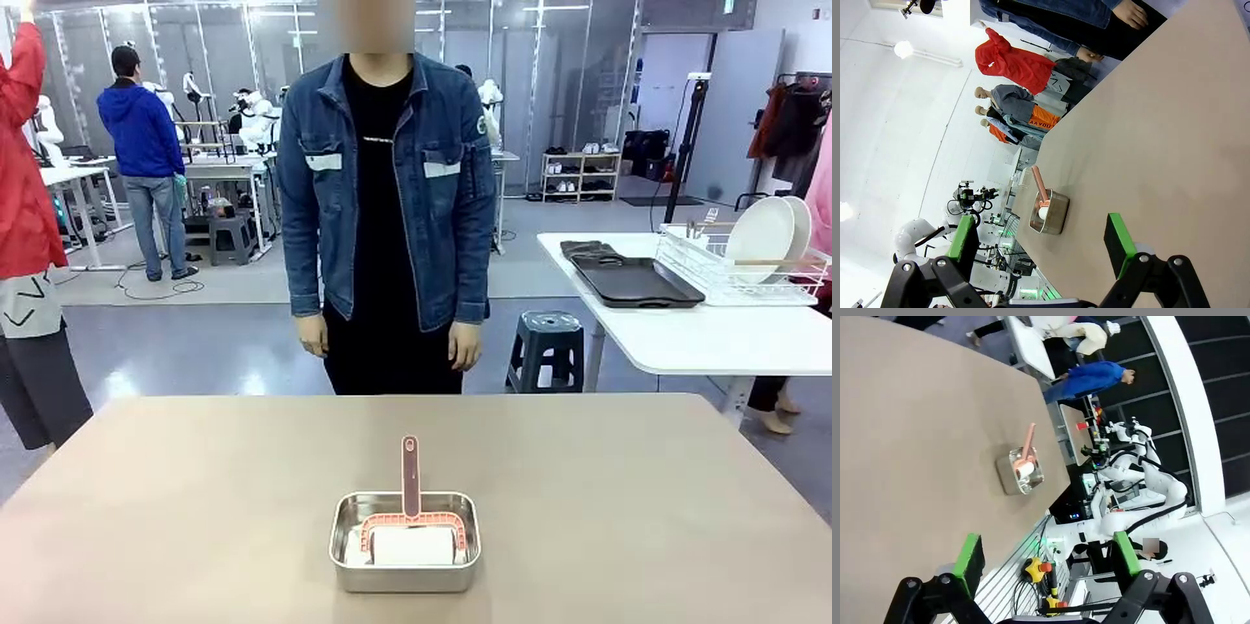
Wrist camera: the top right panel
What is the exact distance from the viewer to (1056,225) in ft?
1.952

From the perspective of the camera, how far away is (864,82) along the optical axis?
10.004 ft

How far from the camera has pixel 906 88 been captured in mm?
3389

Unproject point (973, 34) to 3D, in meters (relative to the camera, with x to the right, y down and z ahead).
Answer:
(-1.064, -1.834, 2.996)

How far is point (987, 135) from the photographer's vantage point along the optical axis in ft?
12.785

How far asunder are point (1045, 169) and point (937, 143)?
3.105 m

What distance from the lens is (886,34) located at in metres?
2.938

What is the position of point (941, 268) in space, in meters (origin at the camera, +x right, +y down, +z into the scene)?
(-0.046, 0.049, 0.089)

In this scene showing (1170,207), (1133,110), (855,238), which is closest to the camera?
(1170,207)

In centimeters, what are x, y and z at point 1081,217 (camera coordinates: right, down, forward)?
(8.2, 13.5, 51.7)

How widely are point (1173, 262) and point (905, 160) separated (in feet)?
13.050

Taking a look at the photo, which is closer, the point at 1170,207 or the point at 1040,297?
the point at 1170,207

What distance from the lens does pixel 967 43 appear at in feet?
10.509

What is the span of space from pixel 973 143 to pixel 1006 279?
3131mm

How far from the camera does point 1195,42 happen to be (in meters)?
0.286

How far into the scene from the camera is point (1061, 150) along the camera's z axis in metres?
0.857

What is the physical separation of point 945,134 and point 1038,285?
3263mm

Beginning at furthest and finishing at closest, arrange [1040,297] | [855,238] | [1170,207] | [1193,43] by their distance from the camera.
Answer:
[855,238], [1040,297], [1193,43], [1170,207]

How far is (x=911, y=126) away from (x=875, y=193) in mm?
1269

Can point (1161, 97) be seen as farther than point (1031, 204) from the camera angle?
No

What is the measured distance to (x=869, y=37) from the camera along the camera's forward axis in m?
2.939

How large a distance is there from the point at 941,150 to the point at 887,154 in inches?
37.89

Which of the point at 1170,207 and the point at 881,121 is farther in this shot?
the point at 881,121
